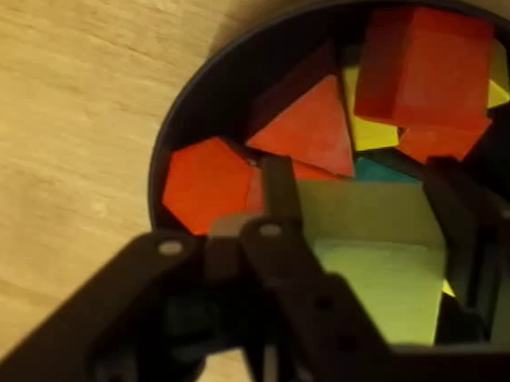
Question: Pretend the robot grabs the orange-red block at (298, 111) and brings it to the yellow block at (497, 73). Does the gripper carry it left or right in the frame?
Answer: Right.

Question: width of the red block at (425, 57) less than 2 centimeters? True or false?
Answer: False.

Question: Taking the red block at (425, 57) as the fixed target, in which direction, right or left, must the orange-red block at (298, 111) travel within the frame?
Answer: Right.

